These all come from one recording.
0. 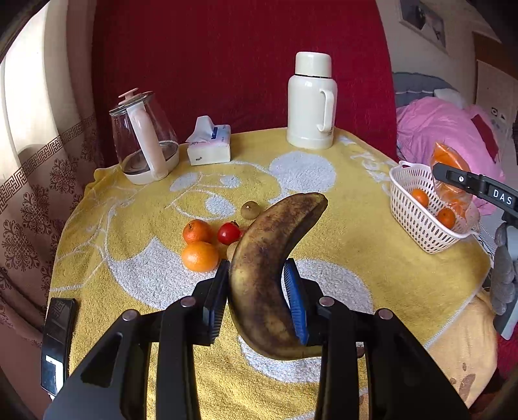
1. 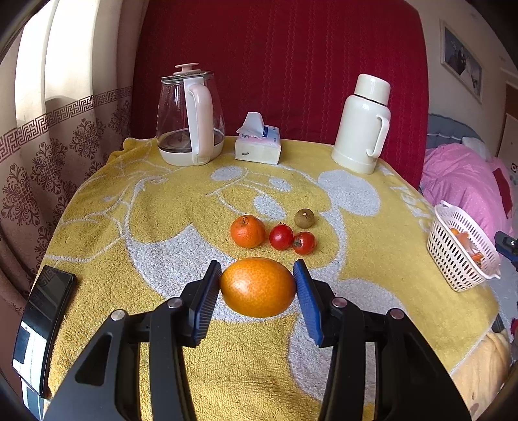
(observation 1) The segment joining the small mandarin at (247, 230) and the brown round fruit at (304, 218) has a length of 8 cm.
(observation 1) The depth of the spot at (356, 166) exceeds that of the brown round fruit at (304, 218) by 18 cm.
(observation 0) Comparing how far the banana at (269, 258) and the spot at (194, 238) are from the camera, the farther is the spot at (194, 238).
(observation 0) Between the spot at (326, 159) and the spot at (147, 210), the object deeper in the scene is the spot at (326, 159).
